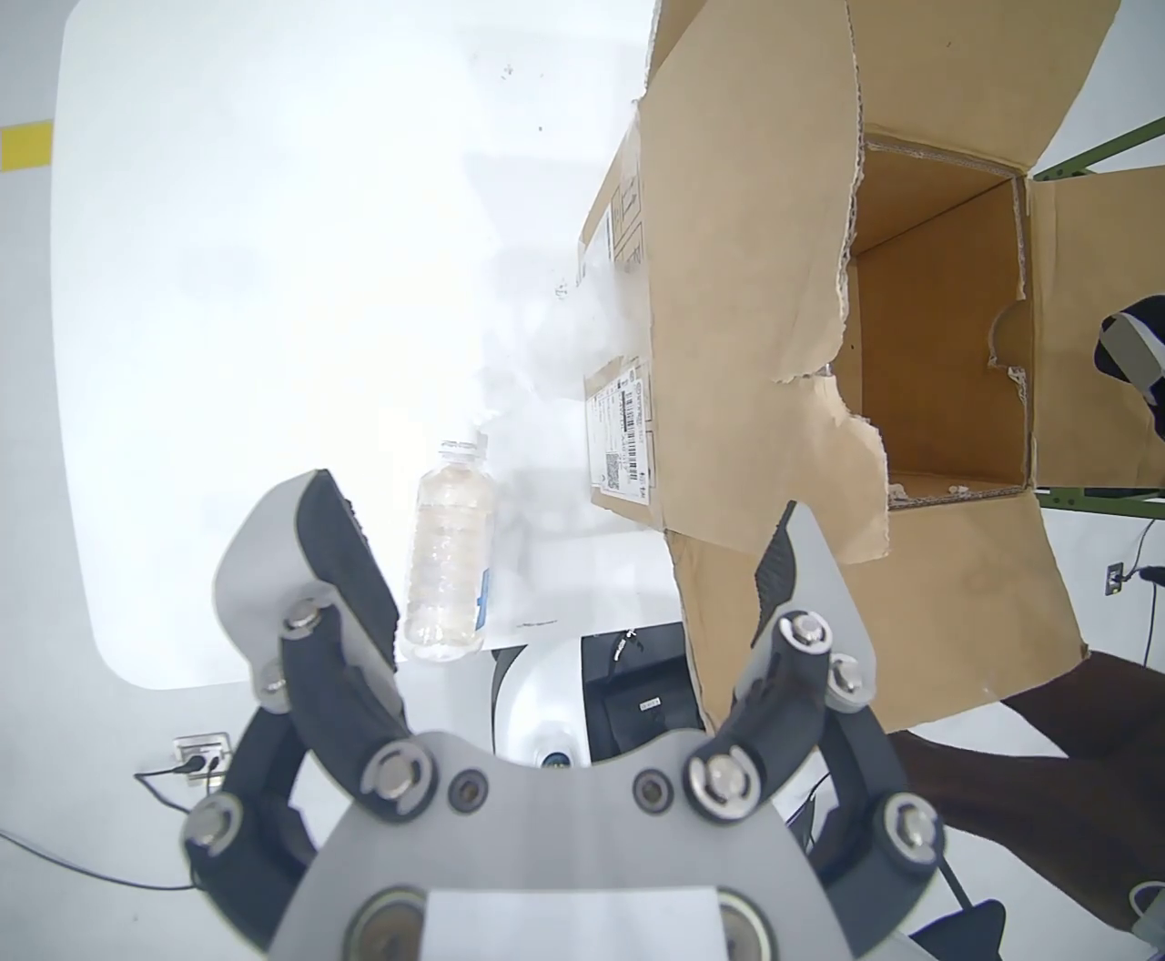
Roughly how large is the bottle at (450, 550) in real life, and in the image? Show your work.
Actual size ≈ 16.8 cm
Edges: (440, 661), (462, 440)
Apparent size = √((462 − 440)² + (661 − 440)²) = 222 px
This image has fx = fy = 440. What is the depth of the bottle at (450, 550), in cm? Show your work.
Distance = focal length × actual size ÷ apparent size = 440 × 16.8 ÷ 222 = 33.3 cm
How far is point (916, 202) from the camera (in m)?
0.325
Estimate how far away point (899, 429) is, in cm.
41.0
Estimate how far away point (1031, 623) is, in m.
0.259
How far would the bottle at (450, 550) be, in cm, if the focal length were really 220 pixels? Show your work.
Distance = focal length × actual size ÷ apparent size = 220 × 16.8 ÷ 222 = 16.6 cm
